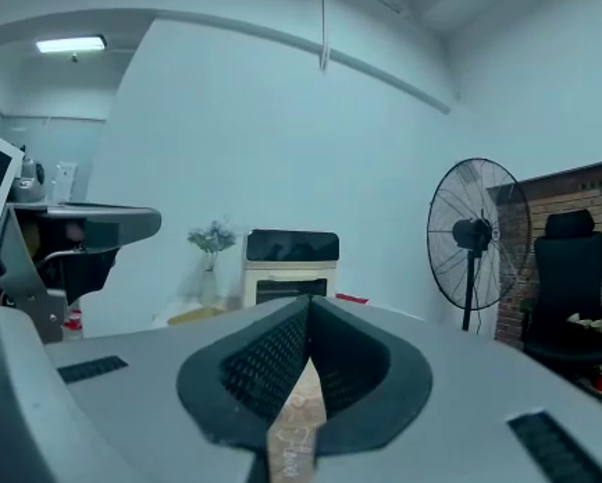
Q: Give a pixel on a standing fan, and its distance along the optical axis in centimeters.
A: <477, 235>, 88 centimetres
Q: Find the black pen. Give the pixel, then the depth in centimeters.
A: I don't see a black pen.
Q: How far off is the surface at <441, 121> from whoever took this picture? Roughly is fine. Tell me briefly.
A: It's 133 centimetres away.
